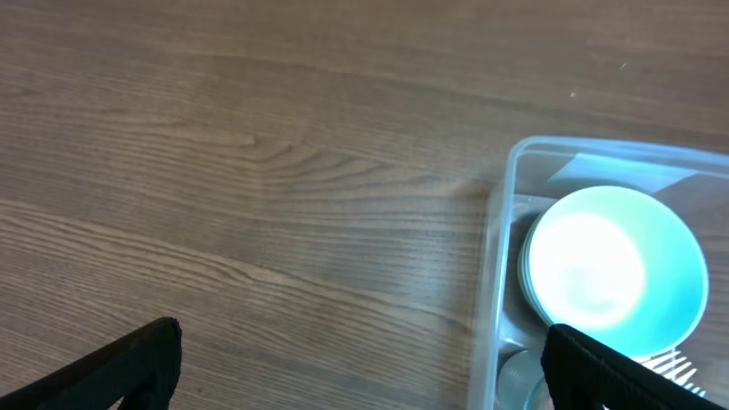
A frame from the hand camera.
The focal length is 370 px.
[INFO] fingertip-to-fork displacement: Right 9.9 in; down 7.1 in; forward 5.7 in
[INFO] the bowl located at (613, 275) L/R of the jaws: Right
[INFO] lateral correction for the container located at (558, 165): Right
[INFO] the container located at (558, 165) along-axis distance ahead of gripper: 7.5 in
